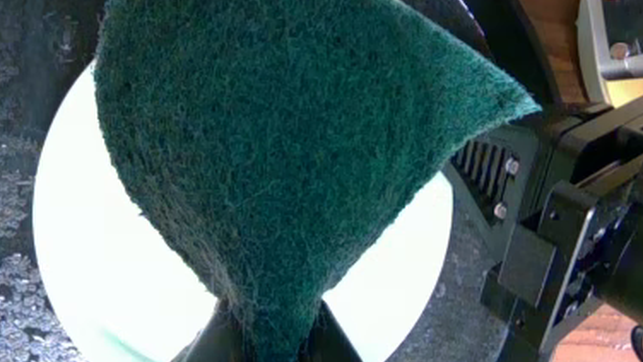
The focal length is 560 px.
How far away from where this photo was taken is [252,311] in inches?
3.18

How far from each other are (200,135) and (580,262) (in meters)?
0.149

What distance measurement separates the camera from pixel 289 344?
0.266 ft

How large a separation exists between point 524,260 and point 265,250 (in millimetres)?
137

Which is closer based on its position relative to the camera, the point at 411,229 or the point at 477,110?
the point at 477,110

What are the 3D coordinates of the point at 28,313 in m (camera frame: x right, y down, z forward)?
(-0.120, 0.054, 0.221)

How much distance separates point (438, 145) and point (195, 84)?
1.47 inches

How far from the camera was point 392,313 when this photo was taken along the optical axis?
276mm

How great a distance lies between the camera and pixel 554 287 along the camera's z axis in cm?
18.7

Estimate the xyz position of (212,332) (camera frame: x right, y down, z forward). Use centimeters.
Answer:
(-1.6, 2.1, 7.9)

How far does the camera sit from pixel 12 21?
20.8cm

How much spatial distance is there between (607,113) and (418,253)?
10.8 cm

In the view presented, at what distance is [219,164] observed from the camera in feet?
0.260

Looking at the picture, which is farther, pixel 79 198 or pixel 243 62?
pixel 79 198

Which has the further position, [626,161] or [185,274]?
[185,274]

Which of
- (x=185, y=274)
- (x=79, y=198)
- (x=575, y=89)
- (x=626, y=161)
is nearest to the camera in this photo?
(x=626, y=161)

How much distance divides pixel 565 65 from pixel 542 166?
0.159 meters

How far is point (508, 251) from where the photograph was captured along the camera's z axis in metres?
0.198

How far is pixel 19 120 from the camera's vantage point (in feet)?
0.698

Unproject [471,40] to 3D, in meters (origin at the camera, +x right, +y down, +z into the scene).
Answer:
(0.078, -0.074, 0.294)

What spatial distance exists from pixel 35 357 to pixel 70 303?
2.6 cm

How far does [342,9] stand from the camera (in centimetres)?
8.0

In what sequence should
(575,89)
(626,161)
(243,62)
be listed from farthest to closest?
(575,89)
(626,161)
(243,62)
